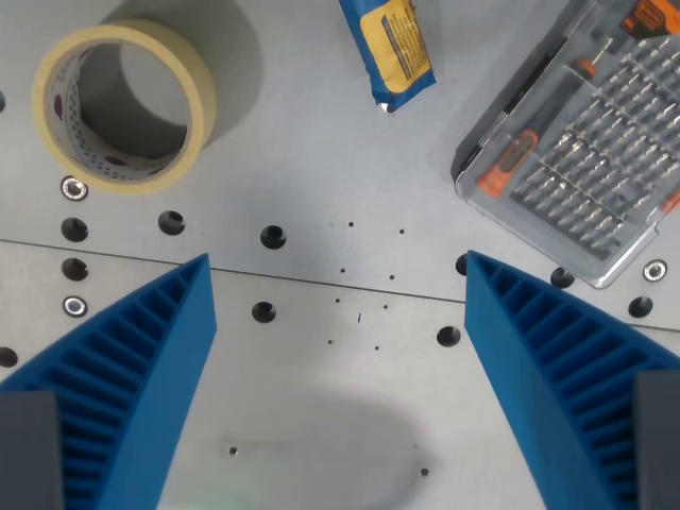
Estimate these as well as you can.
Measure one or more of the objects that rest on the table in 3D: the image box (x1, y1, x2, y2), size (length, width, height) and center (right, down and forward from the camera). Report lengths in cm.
beige masking tape roll: [33, 19, 216, 194], [9.4, 9.1, 5.2], [-12.2, -8.9, 38.6] cm

